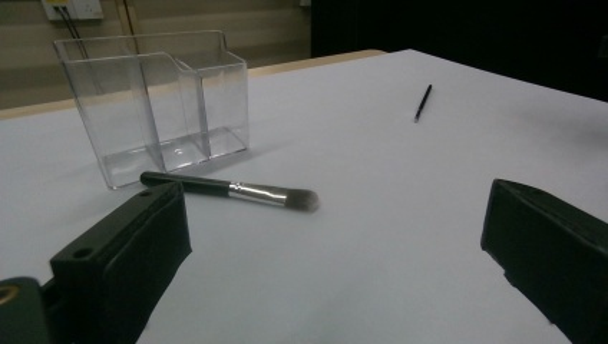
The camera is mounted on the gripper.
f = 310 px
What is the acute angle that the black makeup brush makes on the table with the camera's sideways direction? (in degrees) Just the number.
8
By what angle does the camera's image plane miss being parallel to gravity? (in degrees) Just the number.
35
